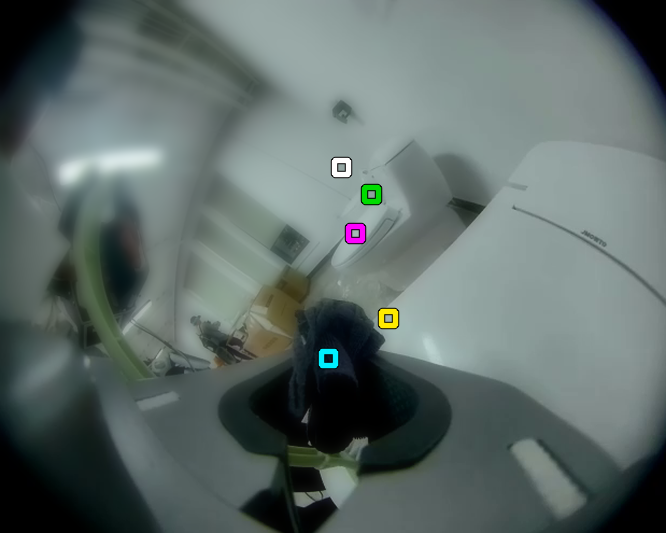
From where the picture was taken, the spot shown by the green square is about 1.55 metres away.
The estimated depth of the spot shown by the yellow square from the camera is 0.29 metres.
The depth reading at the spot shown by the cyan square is 0.07 metres.
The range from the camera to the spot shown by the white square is 2.17 metres.
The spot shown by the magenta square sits 0.92 metres from the camera.
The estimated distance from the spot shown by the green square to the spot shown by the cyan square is 1.72 metres.
